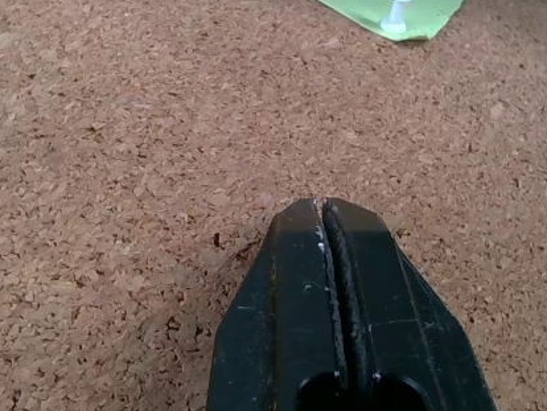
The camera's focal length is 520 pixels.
Measure how far point (459,262) and the cork board @ (46,124) are from each other.
(1) 9.4 cm
(2) 6.5 cm
(1) 9.4 cm
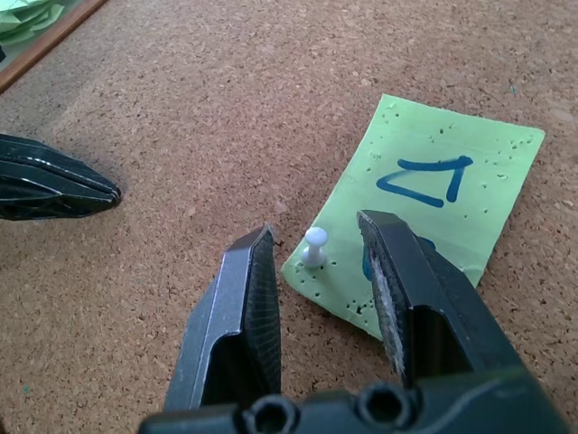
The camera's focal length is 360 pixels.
Measure how far point (38,146) and the green note @ (424,212) are from each other.
(1) 28.9 cm
(2) 15.9 cm
(2) 15.9 cm
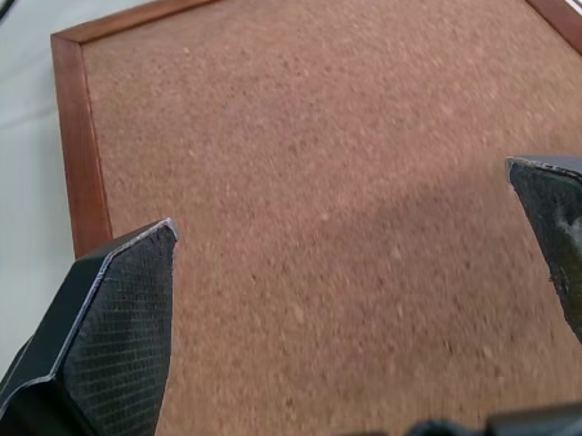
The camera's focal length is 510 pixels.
Measure how far point (412,58) and point (390,260) are from each other.
(1) 6.4 cm
(2) 12.6 cm
(2) 12.6 cm
